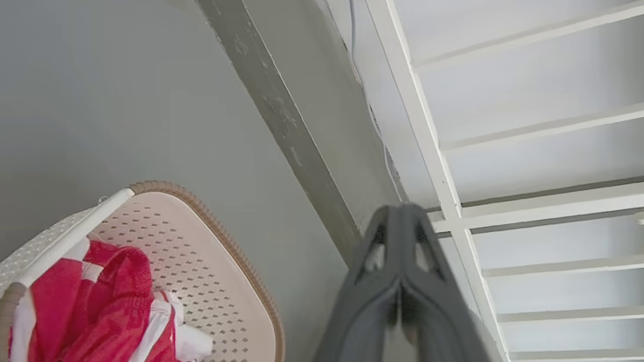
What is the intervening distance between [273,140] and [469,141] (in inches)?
15.75

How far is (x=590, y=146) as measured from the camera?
0.94 meters

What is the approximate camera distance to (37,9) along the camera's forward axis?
0.50m

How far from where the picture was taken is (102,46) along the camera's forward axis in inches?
22.08

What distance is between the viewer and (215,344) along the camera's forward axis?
559mm

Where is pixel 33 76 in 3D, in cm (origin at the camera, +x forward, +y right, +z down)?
(48.6, -29.9, -10.9)

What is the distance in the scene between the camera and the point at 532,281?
1.10 m

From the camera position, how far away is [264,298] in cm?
51.9

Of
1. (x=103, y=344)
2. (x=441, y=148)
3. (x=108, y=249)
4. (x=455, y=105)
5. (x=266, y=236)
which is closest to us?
(x=103, y=344)

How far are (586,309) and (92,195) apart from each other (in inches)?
47.31

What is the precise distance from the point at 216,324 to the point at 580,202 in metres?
0.76

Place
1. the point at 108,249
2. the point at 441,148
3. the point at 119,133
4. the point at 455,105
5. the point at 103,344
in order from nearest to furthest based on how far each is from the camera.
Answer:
the point at 103,344 < the point at 108,249 < the point at 119,133 < the point at 441,148 < the point at 455,105

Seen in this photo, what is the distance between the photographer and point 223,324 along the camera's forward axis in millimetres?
551

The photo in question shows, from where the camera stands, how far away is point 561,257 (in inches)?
42.61

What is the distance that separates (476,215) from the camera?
3.146ft

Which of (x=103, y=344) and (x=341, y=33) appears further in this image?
(x=341, y=33)

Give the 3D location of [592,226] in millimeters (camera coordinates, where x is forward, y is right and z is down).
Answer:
(972, 670, 112)

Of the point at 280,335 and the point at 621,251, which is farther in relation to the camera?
the point at 621,251

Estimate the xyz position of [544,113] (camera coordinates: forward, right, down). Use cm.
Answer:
(96.8, 53.5, -16.4)

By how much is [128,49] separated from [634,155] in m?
1.03

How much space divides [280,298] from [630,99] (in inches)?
34.29

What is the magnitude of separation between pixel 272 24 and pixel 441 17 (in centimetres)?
41.2

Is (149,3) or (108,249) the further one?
(149,3)
